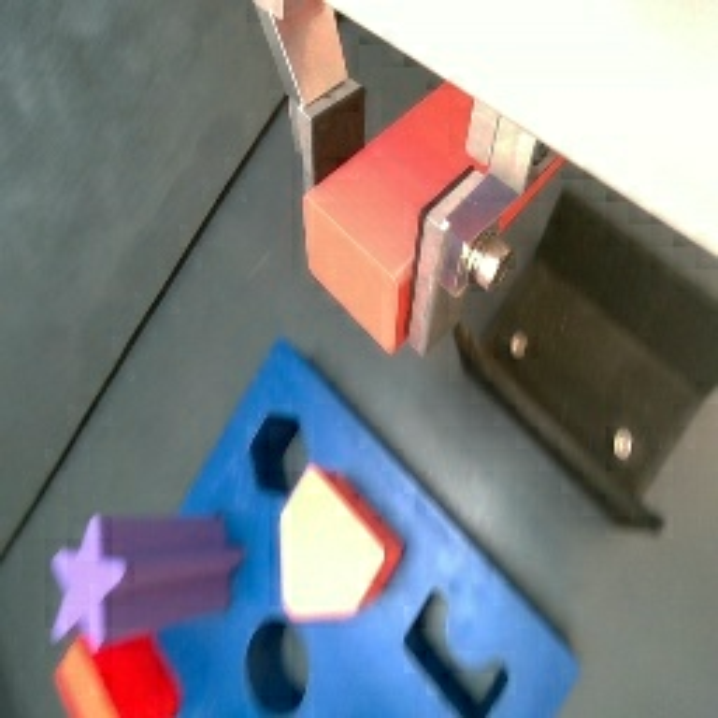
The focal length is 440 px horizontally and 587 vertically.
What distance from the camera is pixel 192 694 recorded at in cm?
28.1

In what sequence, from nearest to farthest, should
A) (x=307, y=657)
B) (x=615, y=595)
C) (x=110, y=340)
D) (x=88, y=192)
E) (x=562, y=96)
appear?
(x=562, y=96), (x=615, y=595), (x=307, y=657), (x=88, y=192), (x=110, y=340)

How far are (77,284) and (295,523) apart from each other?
28.9 centimetres

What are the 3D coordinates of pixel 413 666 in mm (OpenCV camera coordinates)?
(35, 126, 242)

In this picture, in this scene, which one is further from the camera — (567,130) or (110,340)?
(110,340)

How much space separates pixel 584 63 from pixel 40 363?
452 millimetres

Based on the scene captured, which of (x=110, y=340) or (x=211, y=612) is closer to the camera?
(x=211, y=612)

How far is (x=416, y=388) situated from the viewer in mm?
320

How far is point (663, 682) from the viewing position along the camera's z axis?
0.244 meters

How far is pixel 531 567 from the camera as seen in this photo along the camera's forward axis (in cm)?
27.6

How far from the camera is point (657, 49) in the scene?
0.185 ft

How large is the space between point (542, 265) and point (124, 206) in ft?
1.126

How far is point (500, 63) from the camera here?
73 millimetres

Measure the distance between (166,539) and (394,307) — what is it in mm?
181

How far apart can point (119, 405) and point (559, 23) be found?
1.407 feet

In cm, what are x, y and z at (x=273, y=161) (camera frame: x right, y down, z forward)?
(-7.1, -13.8, 40.2)

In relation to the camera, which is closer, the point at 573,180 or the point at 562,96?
the point at 562,96

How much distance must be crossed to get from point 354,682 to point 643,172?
24.8 cm

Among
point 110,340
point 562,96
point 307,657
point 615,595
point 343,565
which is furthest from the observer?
point 110,340

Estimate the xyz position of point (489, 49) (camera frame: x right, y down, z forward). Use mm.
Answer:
(23, -40, 73)

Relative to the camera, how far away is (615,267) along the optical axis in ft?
0.878

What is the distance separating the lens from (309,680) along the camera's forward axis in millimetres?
258

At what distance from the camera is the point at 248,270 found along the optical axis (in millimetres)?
388
